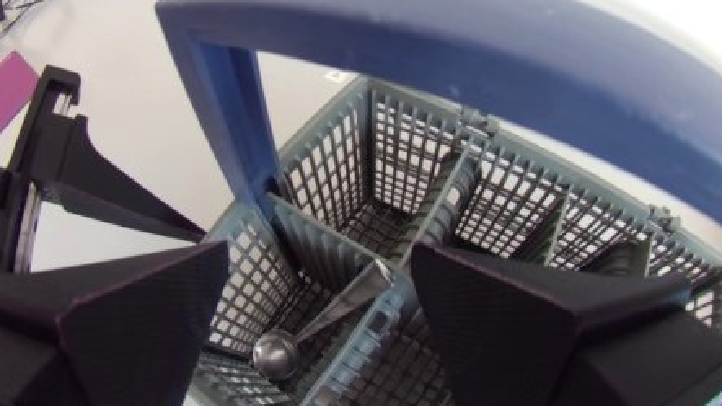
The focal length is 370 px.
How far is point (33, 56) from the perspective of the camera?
1.300 ft

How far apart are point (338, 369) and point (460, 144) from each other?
109mm

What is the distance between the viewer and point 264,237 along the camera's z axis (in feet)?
0.502

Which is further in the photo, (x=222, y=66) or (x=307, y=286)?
(x=307, y=286)

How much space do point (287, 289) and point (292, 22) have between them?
17.6cm

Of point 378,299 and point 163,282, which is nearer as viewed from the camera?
point 163,282

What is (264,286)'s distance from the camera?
7.00 inches

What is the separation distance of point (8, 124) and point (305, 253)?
48.5 cm

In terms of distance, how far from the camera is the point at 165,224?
142 mm

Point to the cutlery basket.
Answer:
[502, 206]

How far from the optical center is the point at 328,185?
0.624 ft

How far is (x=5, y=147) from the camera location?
0.997ft

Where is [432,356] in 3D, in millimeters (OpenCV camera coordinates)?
(43, 91, 204)

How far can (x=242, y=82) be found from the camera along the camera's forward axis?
3.33 inches

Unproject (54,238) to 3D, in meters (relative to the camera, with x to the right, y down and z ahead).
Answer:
(-0.272, 0.043, 0.250)

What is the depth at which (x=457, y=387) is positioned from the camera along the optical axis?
0.088m

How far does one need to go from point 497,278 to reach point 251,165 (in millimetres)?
81

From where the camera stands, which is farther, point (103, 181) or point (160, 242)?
point (160, 242)
